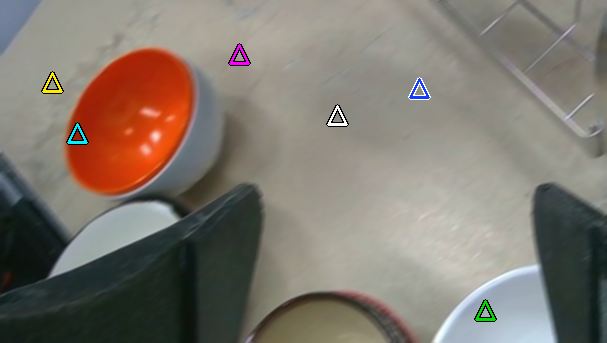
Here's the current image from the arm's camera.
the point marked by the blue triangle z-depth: 37.3 cm
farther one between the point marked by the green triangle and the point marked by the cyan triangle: the point marked by the cyan triangle
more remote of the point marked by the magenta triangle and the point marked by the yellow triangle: the point marked by the yellow triangle
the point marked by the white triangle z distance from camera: 40.6 cm
